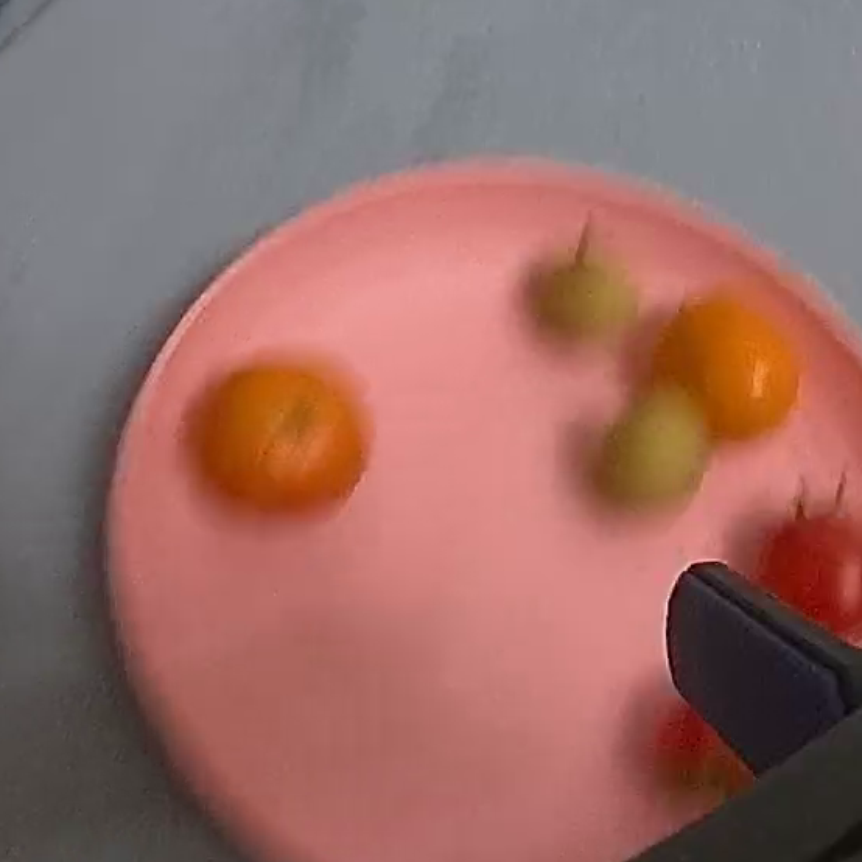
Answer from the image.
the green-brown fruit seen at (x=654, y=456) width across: 3 centimetres
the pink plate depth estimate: 25 centimetres
